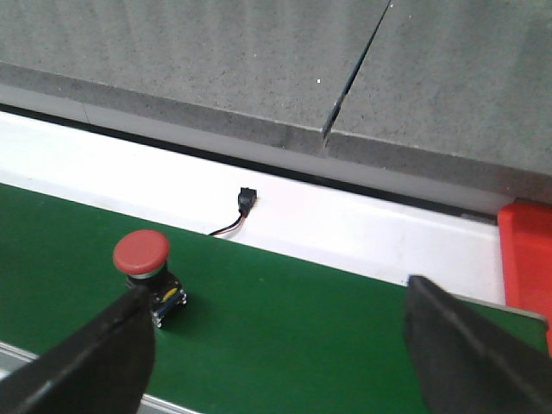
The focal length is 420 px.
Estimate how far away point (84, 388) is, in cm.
7.5
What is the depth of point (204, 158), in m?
0.596
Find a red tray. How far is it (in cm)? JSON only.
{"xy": [523, 222], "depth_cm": 47.7}
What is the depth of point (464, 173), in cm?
45.9
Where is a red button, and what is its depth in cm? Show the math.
Position in the image: (141, 252)
Opposite edges: (114, 252), (168, 252)
Size in pixels = 168 − 114 = 54 px
Actual size ≈ 3.4 cm
Depth = focal length × actual size / size in pixels = 420 × 3.4 / 54 = 26.4 cm
